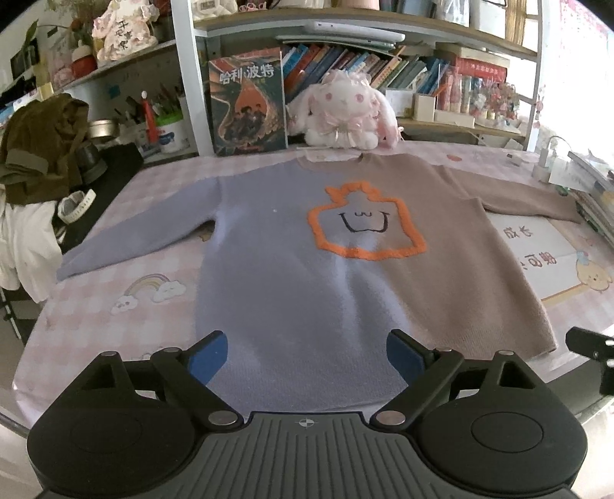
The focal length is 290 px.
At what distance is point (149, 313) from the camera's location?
27.8 centimetres

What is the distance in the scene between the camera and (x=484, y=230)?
340mm

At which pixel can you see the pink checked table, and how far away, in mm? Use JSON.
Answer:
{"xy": [96, 306], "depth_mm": 286}

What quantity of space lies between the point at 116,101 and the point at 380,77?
0.838 m

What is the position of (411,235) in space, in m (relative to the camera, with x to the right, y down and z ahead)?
(0.131, -0.038, 0.342)

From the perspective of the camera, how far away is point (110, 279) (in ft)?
1.055

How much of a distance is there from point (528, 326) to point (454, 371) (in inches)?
9.22

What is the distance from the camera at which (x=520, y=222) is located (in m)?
0.370

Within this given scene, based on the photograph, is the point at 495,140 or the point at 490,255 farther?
the point at 495,140

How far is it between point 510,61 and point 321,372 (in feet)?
3.235

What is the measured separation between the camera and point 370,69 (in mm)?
595

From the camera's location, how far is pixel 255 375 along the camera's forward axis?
0.222m

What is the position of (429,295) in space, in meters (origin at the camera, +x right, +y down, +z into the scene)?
(0.124, 0.031, 0.272)

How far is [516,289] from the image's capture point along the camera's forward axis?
0.259 metres

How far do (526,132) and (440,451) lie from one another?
0.981 m

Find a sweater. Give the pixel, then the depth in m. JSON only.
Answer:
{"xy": [291, 291], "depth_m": 0.285}

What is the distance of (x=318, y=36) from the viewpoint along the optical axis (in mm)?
495

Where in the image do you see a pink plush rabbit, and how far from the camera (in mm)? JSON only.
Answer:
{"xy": [341, 115], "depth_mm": 527}

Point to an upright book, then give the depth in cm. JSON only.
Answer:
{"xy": [248, 107], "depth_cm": 53.5}

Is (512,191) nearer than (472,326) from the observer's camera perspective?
No

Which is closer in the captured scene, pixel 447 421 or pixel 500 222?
pixel 447 421
